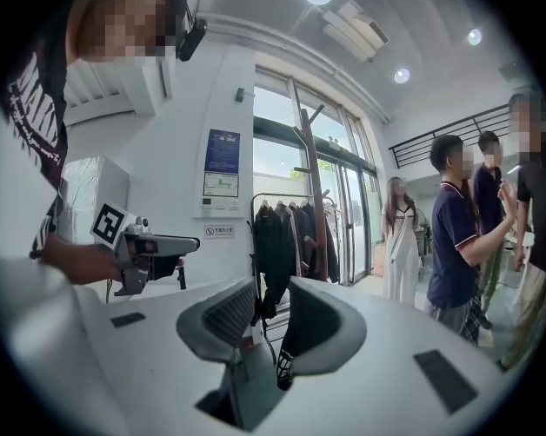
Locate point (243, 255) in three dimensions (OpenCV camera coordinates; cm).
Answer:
(-25.1, 32.8, 110.0)

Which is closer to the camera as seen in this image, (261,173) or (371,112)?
(261,173)

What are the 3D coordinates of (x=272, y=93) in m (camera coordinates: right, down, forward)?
(-0.009, -2.285, 1.851)

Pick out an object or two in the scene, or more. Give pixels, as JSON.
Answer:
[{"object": "bag", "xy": [285, 364]}]

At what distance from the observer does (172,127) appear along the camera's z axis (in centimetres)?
90.6

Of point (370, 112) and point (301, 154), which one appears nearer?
point (301, 154)

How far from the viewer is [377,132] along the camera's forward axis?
9.953ft

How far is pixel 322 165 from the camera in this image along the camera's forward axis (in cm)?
210.3

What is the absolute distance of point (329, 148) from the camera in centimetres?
211.1

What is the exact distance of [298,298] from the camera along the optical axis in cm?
9.0

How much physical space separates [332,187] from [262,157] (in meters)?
1.331

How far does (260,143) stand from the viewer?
1.649 meters

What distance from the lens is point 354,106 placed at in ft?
8.908

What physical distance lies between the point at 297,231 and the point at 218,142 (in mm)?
1062

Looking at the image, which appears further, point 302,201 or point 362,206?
point 362,206

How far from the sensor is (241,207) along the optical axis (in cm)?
111.2

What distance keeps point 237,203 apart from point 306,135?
0.804 m

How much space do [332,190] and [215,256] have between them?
2061mm
